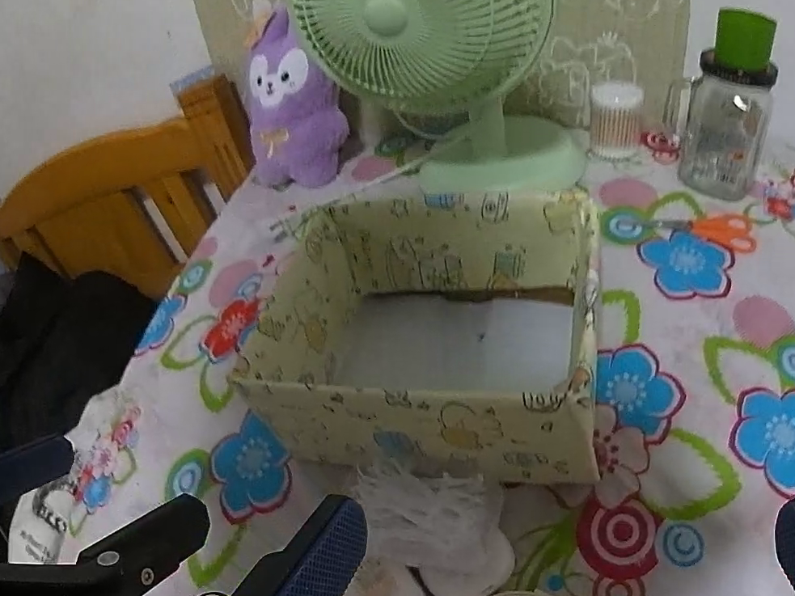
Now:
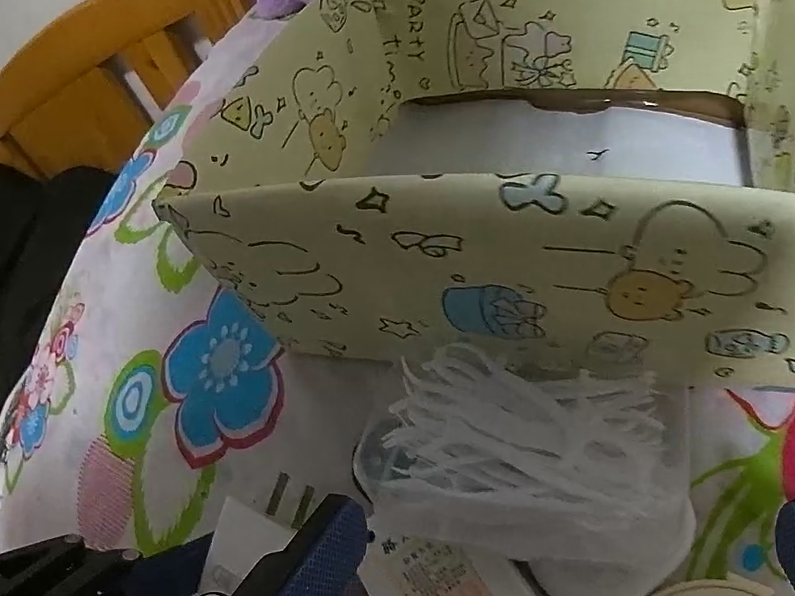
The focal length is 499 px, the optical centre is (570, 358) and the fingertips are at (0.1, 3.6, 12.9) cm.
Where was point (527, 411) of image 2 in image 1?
[414, 492]
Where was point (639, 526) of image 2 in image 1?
[466, 549]
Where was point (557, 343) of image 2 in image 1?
[432, 458]
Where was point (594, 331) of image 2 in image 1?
[448, 452]
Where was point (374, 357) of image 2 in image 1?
[343, 463]
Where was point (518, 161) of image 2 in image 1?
[429, 346]
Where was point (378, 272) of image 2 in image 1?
[342, 424]
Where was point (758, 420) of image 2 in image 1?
[562, 502]
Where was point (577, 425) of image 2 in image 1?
[437, 500]
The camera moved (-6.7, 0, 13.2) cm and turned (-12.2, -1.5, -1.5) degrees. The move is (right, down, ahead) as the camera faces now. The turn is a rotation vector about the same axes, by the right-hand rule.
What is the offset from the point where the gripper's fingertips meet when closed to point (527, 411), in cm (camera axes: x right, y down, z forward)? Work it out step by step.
Same point in image 1: (414, 492)
Lens distortion: too large to triangulate
Depth ≈ 13.4 cm
Right of the camera = (x - centre x) * depth / focal length = (527 - 570) * 13.4 / 499 = -1.2 cm
Down from the camera = (y - centre y) * depth / focal length = (411 - 358) * 13.4 / 499 = 1.4 cm
Offset = (right, down, depth) - fingertips = (-1.2, 1.4, 13.4) - (0.1, 3.6, 12.9) = (-1.3, -2.2, 0.5) cm
Between the fingers? no
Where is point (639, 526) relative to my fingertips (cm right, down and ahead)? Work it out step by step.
Same point in image 1: (466, 549)
Lens distortion: too large to triangulate
Depth ≈ 13.7 cm
Right of the camera ≈ 2.0 cm
Down from the camera ≈ 4.8 cm
Offset = (right, down, depth) - fingertips = (2.0, 4.8, 13.7) - (0.1, 3.6, 12.9) = (1.9, 1.2, 0.8) cm
Between the fingers? maybe
